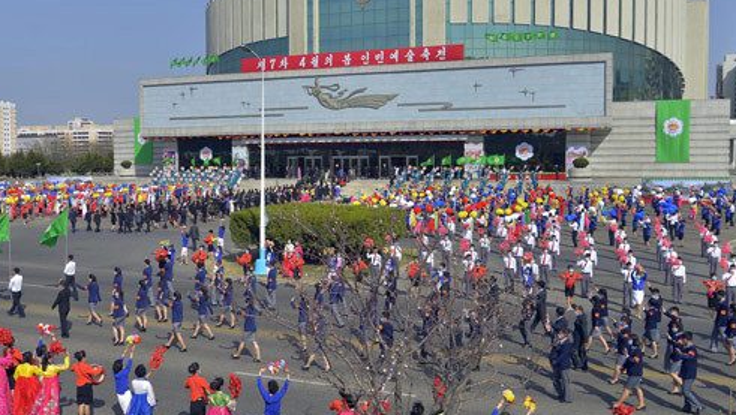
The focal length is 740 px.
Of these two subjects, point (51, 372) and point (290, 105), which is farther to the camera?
point (290, 105)

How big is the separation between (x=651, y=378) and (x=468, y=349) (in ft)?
22.0

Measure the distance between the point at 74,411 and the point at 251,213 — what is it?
53.8ft

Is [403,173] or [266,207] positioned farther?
[403,173]

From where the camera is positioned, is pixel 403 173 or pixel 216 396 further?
pixel 403 173

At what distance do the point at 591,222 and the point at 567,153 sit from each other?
2464cm

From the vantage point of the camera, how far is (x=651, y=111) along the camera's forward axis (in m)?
56.2

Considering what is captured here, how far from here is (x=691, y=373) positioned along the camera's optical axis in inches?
470

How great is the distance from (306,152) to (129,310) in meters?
45.6

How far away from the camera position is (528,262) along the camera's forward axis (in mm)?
20421

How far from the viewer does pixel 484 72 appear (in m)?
57.2

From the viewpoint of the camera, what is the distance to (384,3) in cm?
6834

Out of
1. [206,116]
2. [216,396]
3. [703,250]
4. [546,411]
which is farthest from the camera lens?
[206,116]

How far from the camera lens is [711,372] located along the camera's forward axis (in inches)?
560

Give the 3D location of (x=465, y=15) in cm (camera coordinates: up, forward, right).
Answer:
(1716, 6597, 872)

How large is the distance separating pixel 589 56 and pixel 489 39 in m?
10.8

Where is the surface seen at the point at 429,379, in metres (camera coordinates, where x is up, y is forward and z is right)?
(-3.19, 13.55, 1.14)

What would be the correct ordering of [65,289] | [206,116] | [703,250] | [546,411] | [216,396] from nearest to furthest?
[216,396]
[546,411]
[65,289]
[703,250]
[206,116]

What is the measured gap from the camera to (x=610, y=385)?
13.5 meters

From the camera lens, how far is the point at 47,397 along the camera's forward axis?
37.2 feet

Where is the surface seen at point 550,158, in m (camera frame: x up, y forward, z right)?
(3.87, 57.51, 14.32)

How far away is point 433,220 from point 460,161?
28.3 metres

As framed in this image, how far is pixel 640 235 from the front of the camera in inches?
1303
